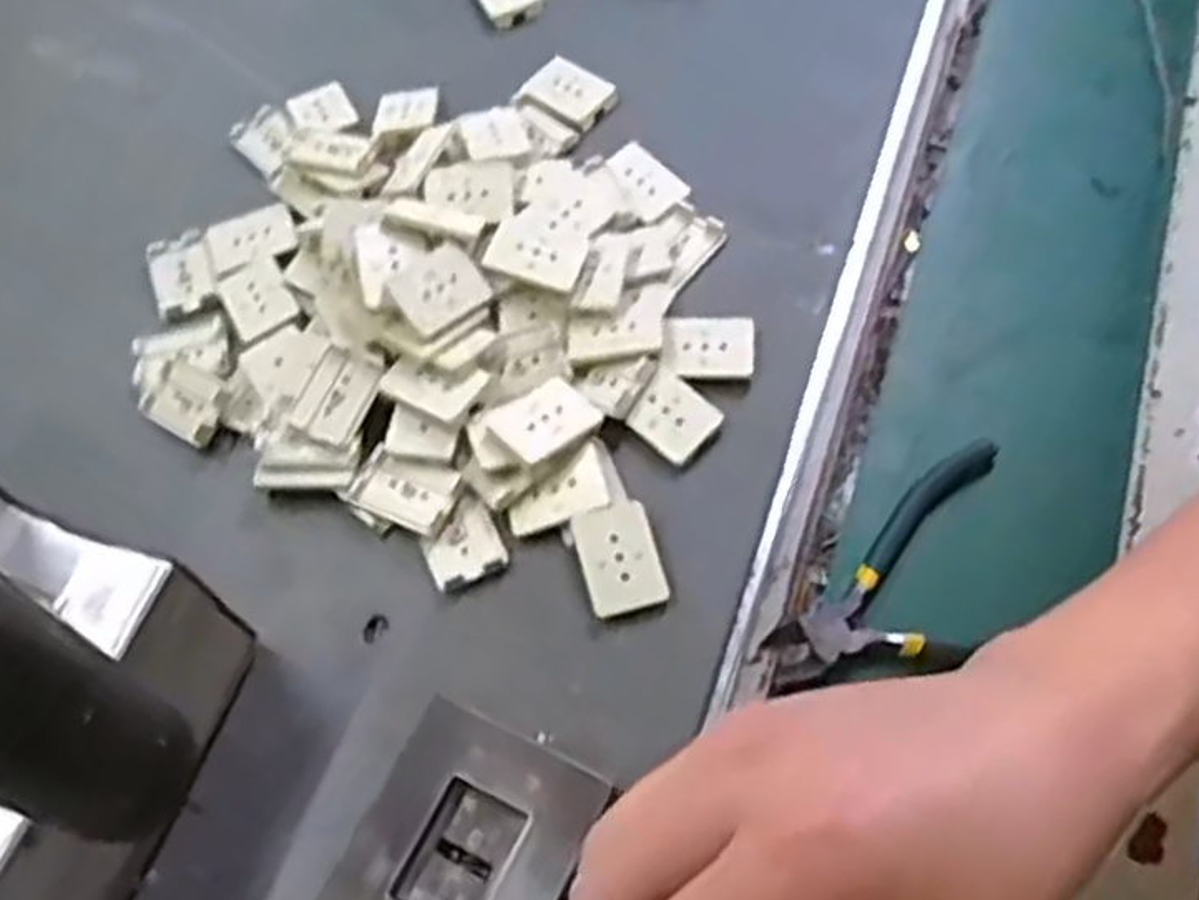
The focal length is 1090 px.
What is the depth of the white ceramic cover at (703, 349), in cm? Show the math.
Endpoints: (661, 353), (755, 352)
True size ≈ 3.7 cm
Size in pixels = √((755 - 661)² + (353 - 352)²) = 94 px
Depth = focal length × true size / size in pixels = 1090 × 3.7 / 94 = 42.9 cm
